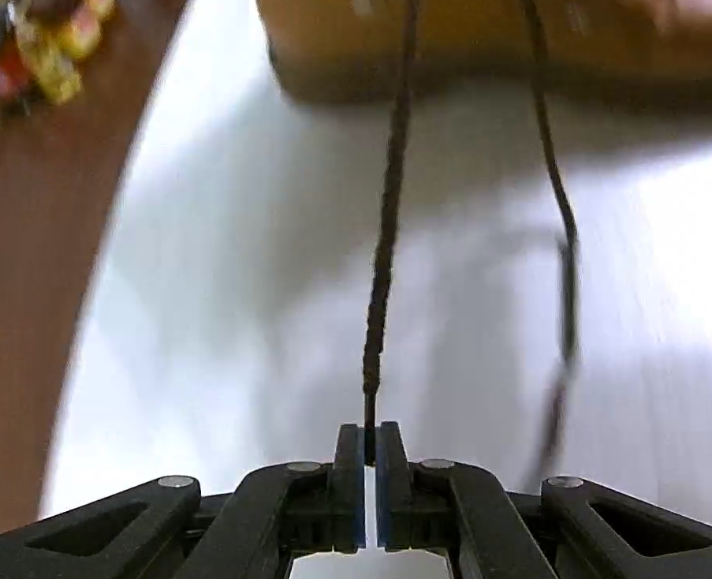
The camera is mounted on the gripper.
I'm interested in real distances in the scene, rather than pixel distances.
As the crow flies, the point at [2, 145] to the point at [411, 152] is 175.2 centimetres.
The distance between the lens and the point at [309, 167] is 28.6 centimetres.
Of the point at [574, 55] and the point at [2, 145], nearest the camera position is the point at [574, 55].
Between the point at [411, 152] and the point at [546, 27], the object deeper in the scene is the point at [411, 152].
The distance between the lens and the point at [702, 177] is 23.7 centimetres.
The distance from the camera to the point at [10, 51] is 142.8 centimetres.
The 3D distance between the point at [309, 167] and the point at [546, 27] comes to 13.1 centimetres.
